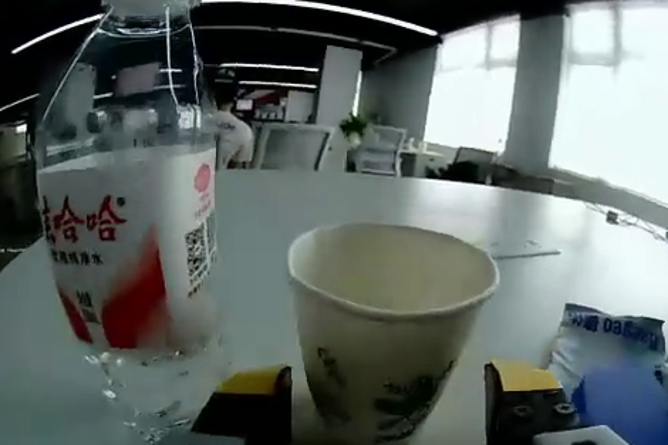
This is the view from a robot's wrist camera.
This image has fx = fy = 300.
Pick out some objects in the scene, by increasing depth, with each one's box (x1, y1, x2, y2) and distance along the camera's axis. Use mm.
- office chair: [252, 124, 334, 171], 1449 mm
- office chair: [354, 125, 406, 176], 3066 mm
- green potted plant: [340, 112, 371, 149], 3304 mm

